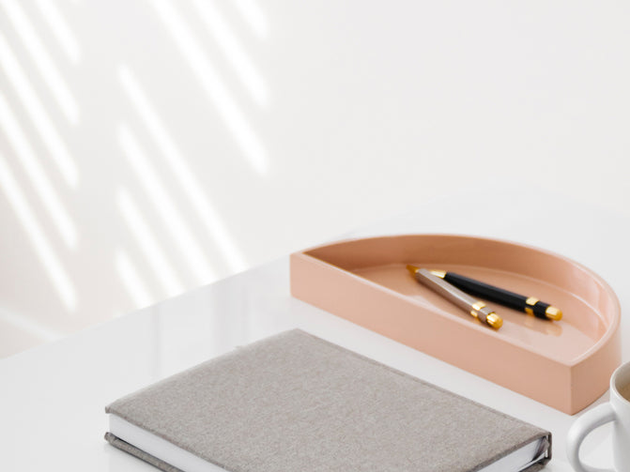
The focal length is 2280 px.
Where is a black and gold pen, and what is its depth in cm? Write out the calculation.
Location: (499, 296)
Edges: (408, 267), (560, 316)
Apparent size = sqrt((560 - 408)^2 + (316 - 267)^2) = 160 px
Physical size ≈ 10.5 cm
Depth = focal length * physical size / apparent size = 2280 * 10.5 / 160 = 149.6 cm
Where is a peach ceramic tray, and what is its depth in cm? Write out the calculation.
Location: (460, 337)
Edges: (293, 258), (619, 349)
Apparent size = sqrt((619 - 293)^2 + (349 - 258)^2) = 338 px
Physical size ≈ 22.0 cm
Depth = focal length * physical size / apparent size = 2280 * 22.0 / 338 = 148.4 cm
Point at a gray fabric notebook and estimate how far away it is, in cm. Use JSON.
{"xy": [328, 445], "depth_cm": 130.9}
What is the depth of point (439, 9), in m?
2.165
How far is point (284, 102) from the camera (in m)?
2.397
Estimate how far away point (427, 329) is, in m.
1.448
